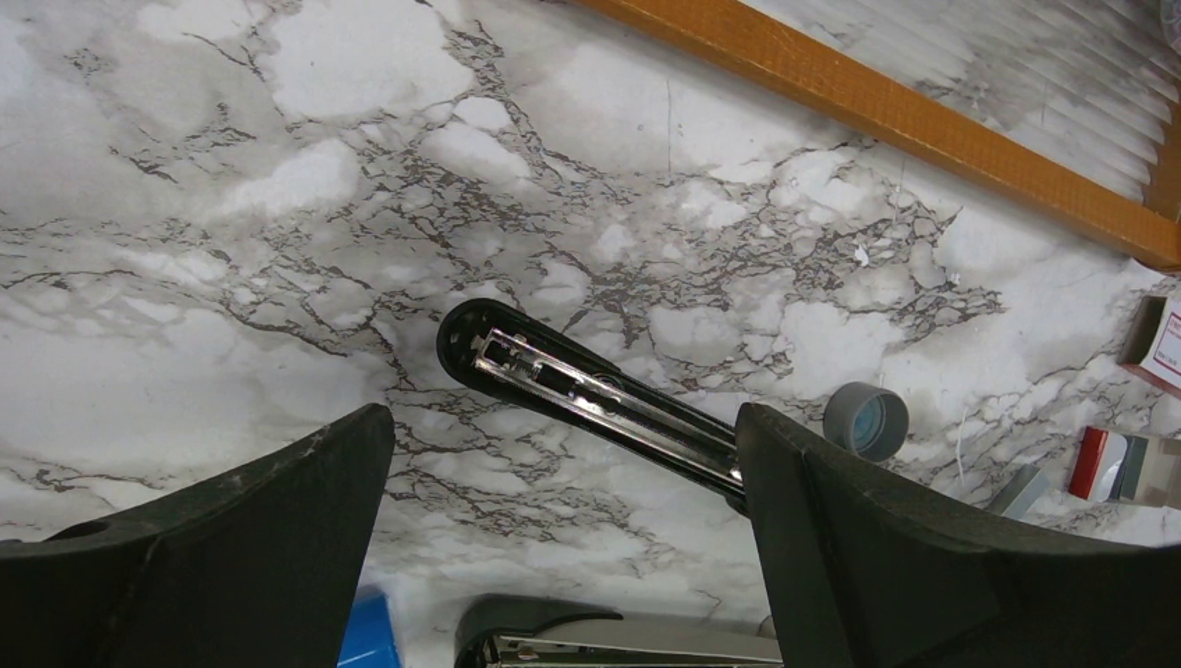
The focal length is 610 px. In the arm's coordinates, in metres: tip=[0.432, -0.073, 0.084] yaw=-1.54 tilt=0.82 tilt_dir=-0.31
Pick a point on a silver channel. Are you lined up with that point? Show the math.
Silver channel: pixel (531, 358)
Where the gripper would land if lowered vertically: (517, 380)
Gap right in the image ≈ 0.005 m
Gap up in the image ≈ 0.007 m
Image right, in the arm's axes = (cos(yaw), sin(yaw)) = (cos(-1.54), sin(-1.54)) = (0.031, -1.000)
Image up, in the arm's axes = (-sin(yaw), cos(yaw)) = (1.000, 0.031)
Move = gap right × image right + gap up × image up = 0.005 × (0.031, -1.000) + 0.007 × (1.000, 0.031) = (0.007, -0.005) m
New position = tip + move = (0.432, -0.073) + (0.007, -0.005) = (0.439, -0.078) m
Distance to move = √(0.007² + (-0.005)²) = 0.009 m
Lined up (within 0.02 m)? 0.009 < 0.02, so yes
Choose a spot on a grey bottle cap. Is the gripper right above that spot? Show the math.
Grey bottle cap: pixel (866, 416)
Where the gripper would land if lowered vertically: (517, 380)
Gap right in the image ≈ 0.149 m
Gap up in the image ≈ -0.026 m
Image right, in the arm's axes = (cos(yaw), sin(yaw)) = (cos(-1.54), sin(-1.54)) = (0.031, -1.000)
Image up, in the arm's axes = (-sin(yaw), cos(yaw)) = (1.000, 0.031)
Move = gap right × image right + gap up × image up = 0.149 × (0.031, -1.000) + (-0.026) × (1.000, 0.031) = (-0.021, -0.150) m
New position = tip + move = (0.432, -0.073) + (-0.021, -0.150) = (0.411, -0.223) m
Distance to move = √((-0.021)² + (-0.150)²) = 0.151 m
Lined up (within 0.02 m)? 0.151 ≥ 0.02, so no
